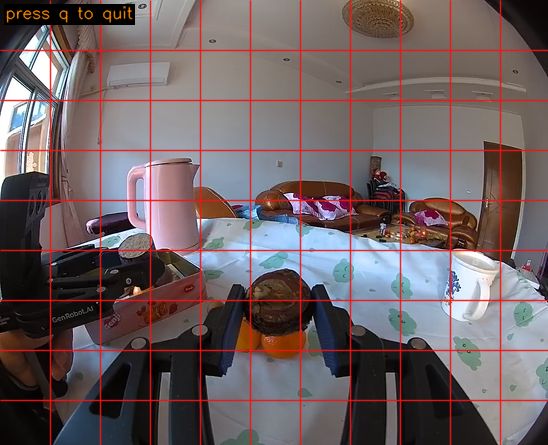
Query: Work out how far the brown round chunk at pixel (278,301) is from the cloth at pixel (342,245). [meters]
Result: ~0.36 m
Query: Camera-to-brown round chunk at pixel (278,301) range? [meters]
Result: The brown round chunk at pixel (278,301) sits about 0.10 m away.
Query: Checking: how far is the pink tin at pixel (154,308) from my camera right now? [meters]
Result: Maybe 0.23 m.
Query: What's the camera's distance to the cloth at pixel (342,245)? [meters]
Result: The camera is 0.43 m from the cloth at pixel (342,245).
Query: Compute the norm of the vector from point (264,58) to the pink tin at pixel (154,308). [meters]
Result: It comes to 3.51 m.
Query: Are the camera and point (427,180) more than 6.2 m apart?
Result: Nope.
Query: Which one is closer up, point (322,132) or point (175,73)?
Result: Point (175,73) sits closer.
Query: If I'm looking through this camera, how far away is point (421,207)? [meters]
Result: Its depth is about 3.12 m.
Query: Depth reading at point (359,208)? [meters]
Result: Close to 3.37 m.
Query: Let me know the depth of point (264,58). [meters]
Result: The camera is 2.34 m from point (264,58).
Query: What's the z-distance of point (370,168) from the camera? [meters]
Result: 4.21 m.
